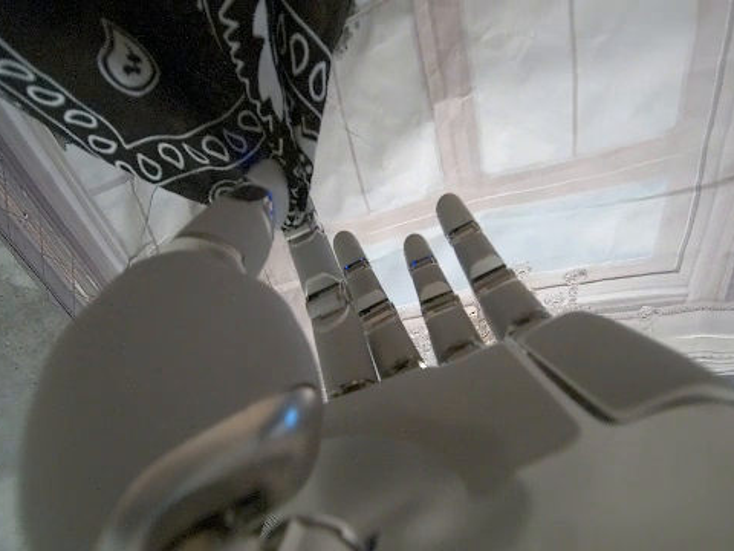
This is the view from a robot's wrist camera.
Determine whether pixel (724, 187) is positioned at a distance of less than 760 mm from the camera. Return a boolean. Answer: true
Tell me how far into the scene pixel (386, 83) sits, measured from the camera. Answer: 312 mm
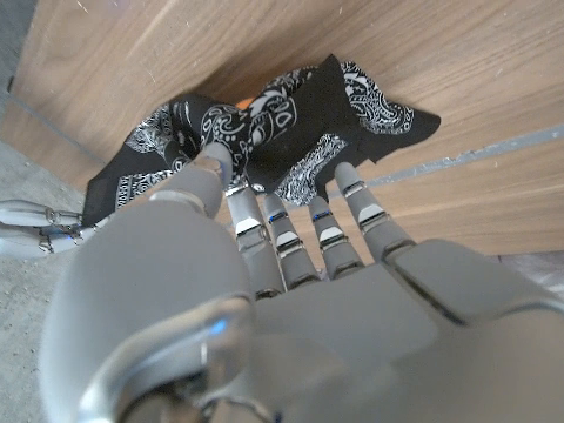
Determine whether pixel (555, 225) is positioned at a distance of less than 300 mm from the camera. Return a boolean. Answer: false
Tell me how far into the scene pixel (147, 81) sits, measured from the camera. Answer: 405 mm
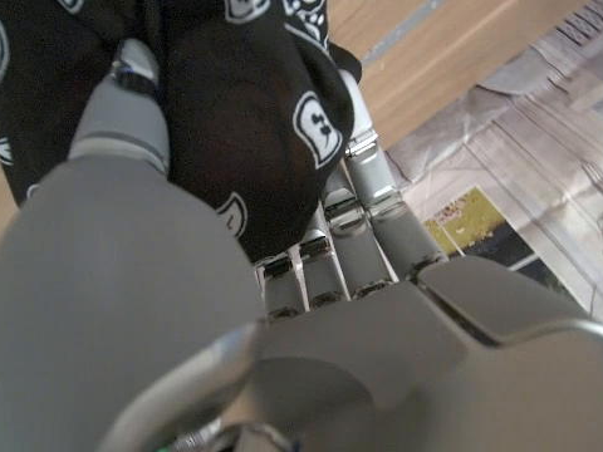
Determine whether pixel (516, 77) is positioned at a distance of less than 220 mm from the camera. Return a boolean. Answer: false
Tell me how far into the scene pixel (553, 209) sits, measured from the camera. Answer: 414 mm
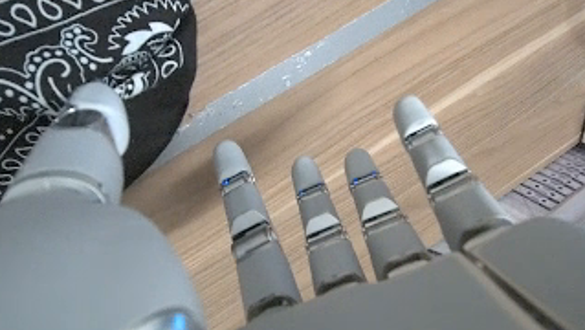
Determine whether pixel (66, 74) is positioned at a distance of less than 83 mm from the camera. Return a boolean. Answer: false
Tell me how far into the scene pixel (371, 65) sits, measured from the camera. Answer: 307 mm
